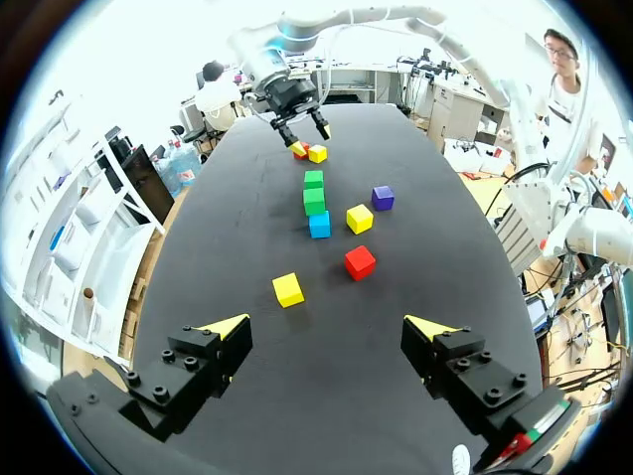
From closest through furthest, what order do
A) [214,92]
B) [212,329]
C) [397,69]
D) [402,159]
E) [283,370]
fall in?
[212,329]
[283,370]
[402,159]
[214,92]
[397,69]

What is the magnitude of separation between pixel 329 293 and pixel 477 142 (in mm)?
2436

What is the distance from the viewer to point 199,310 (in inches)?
10.60

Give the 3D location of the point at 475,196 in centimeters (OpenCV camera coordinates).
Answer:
(138.0, -37.2, 141.6)

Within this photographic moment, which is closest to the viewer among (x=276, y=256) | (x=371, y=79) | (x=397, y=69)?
(x=276, y=256)

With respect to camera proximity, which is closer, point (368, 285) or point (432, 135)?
point (368, 285)

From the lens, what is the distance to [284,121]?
404 millimetres

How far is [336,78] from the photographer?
2.27 m

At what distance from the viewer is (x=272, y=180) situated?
443 mm

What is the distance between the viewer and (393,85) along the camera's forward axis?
87.32 inches

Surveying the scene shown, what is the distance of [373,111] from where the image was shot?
2.217 feet

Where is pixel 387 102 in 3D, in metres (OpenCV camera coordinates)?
(1.005, -1.983, 2.479)

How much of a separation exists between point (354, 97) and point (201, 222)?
2.88m

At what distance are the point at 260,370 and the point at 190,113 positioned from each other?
10.582ft

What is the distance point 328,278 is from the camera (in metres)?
0.29

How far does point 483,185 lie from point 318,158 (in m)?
1.94

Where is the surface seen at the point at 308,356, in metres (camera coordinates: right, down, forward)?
(-0.011, 0.143, 0.224)

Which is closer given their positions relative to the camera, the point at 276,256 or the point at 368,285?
the point at 368,285

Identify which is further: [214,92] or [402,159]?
[214,92]

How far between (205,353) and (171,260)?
36.1cm

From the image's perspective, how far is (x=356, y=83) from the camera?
2.29m

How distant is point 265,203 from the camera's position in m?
0.40

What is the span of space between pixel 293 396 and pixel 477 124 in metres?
2.44
